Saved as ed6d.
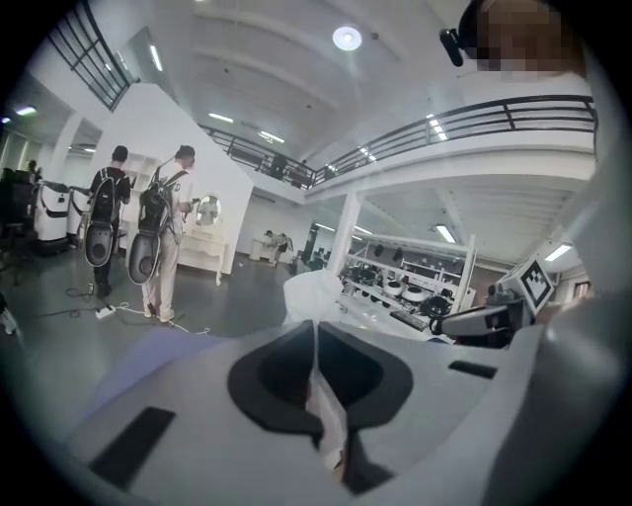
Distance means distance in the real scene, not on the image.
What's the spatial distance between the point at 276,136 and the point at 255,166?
338 centimeters
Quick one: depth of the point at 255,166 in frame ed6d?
425 centimeters
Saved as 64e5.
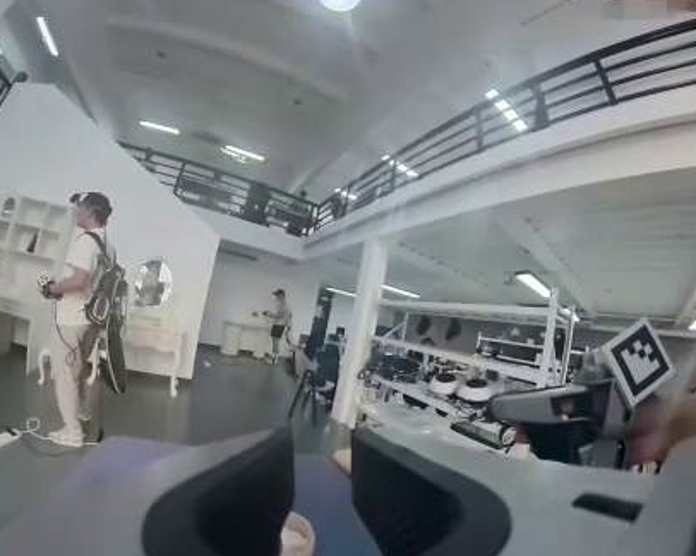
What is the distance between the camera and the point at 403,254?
427 centimeters
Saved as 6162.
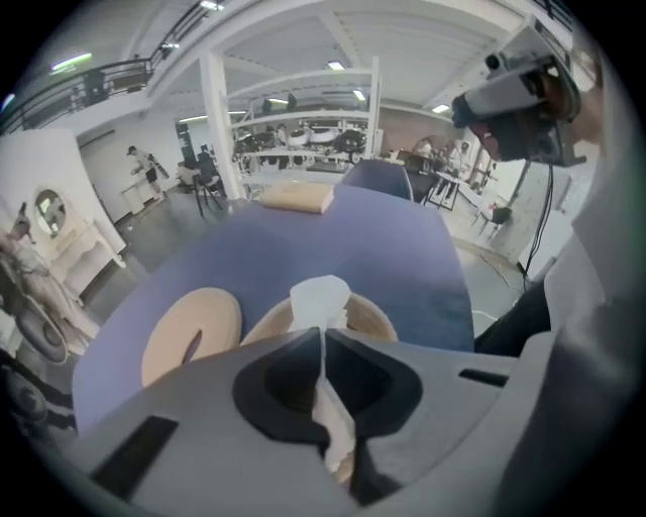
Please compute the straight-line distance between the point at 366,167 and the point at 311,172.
179 centimeters
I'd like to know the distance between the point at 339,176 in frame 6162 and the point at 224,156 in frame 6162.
178 centimeters
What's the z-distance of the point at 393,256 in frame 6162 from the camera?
33 centimeters
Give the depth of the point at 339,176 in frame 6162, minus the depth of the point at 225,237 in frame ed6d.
-57 centimeters
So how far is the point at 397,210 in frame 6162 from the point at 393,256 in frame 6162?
26 centimeters
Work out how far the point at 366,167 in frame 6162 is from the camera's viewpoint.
84 centimeters
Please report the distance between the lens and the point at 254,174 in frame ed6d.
396 centimeters
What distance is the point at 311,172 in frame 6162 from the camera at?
235 centimeters
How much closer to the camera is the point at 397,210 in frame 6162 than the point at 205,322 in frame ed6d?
90 centimeters
